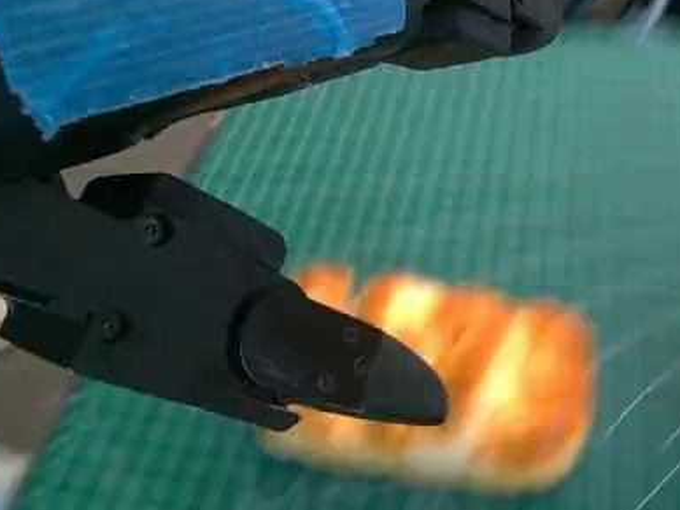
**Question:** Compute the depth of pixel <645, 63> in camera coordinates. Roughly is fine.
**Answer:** Maybe 336 mm.

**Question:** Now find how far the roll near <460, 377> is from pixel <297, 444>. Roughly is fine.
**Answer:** It's about 58 mm.

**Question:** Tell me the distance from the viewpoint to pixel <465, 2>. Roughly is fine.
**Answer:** The camera is 105 mm from pixel <465, 2>.

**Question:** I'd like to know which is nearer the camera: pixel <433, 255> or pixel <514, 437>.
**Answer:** Pixel <514, 437> is in front.

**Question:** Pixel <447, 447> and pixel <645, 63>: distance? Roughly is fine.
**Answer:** Estimated: 242 mm.

